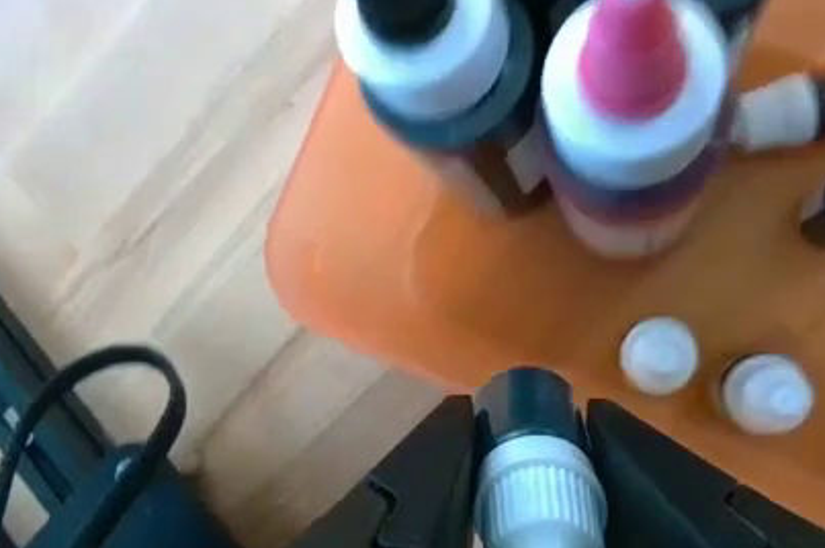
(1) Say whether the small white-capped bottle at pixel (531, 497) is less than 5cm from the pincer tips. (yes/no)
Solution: Yes.
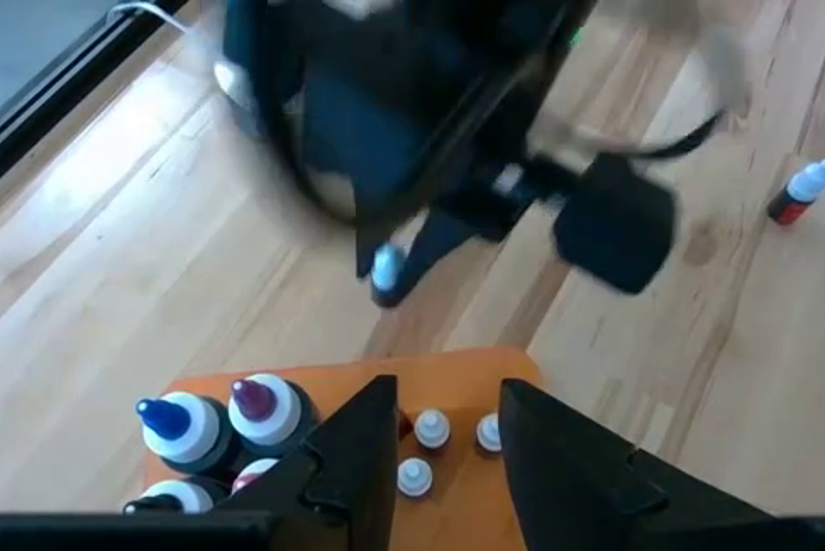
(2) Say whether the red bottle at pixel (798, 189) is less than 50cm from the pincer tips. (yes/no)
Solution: Yes.
